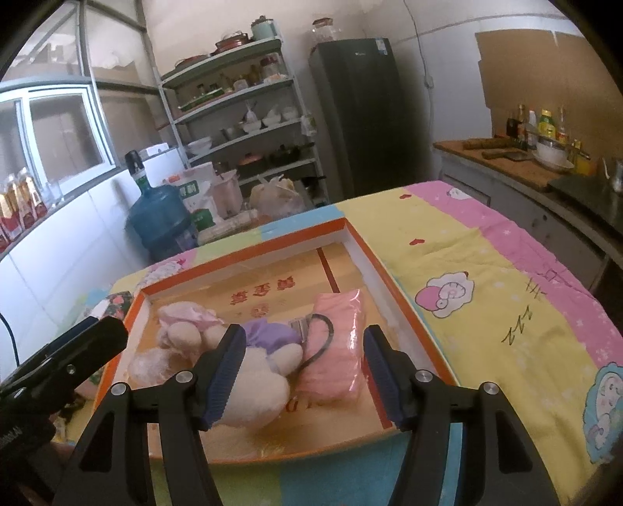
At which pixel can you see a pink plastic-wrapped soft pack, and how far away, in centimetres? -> [337, 346], 16.0 centimeters
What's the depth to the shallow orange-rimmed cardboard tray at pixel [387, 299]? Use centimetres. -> 19.1 centimeters
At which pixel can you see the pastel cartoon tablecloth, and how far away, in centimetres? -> [487, 280], 18.0 centimeters
